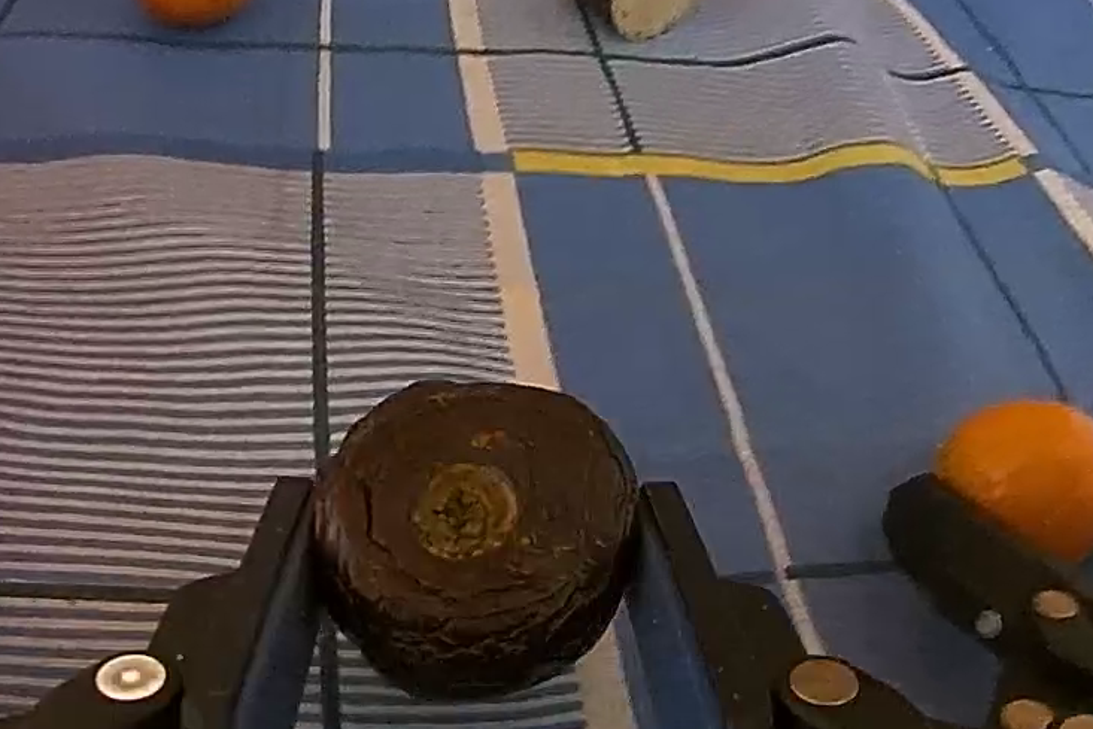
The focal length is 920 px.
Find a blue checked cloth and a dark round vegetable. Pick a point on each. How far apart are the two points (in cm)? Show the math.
Blue checked cloth: pixel (965, 142), depth ≈ 24.4 cm
Dark round vegetable: pixel (476, 512), depth ≈ 10.4 cm
Offset in the image plane ≈ 16.1 cm
Depth offset = 24.4 − 10.4 = 14.0 cm
Distance = √(offset in the image plane² + depth offset²) = √(16.1² + 14.0²) = 21.3 cm
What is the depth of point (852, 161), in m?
0.228
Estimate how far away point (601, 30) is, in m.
0.262
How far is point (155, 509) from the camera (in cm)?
14.3
